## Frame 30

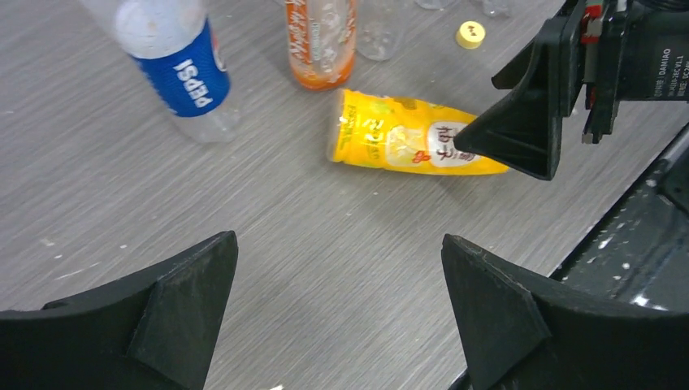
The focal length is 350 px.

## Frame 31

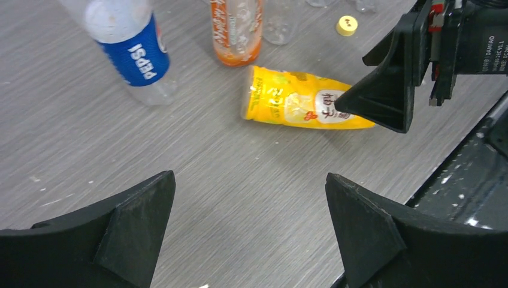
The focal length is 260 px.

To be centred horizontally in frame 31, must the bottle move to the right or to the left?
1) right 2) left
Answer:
1
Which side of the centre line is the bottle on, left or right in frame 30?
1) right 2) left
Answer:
2
